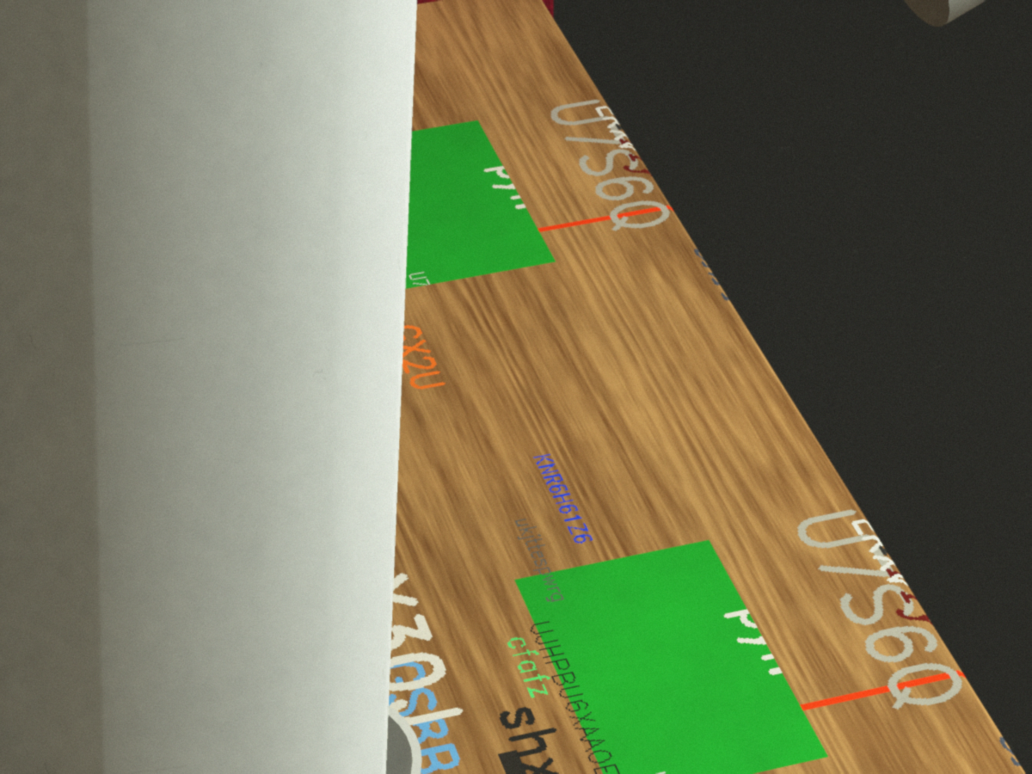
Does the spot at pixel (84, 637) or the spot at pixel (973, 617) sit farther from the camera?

spot at pixel (973, 617)

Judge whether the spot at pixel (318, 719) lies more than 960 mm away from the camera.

Nope

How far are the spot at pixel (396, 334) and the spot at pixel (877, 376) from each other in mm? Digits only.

2397

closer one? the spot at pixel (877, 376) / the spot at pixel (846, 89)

spot at pixel (877, 376)

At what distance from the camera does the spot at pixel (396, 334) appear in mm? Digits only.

429

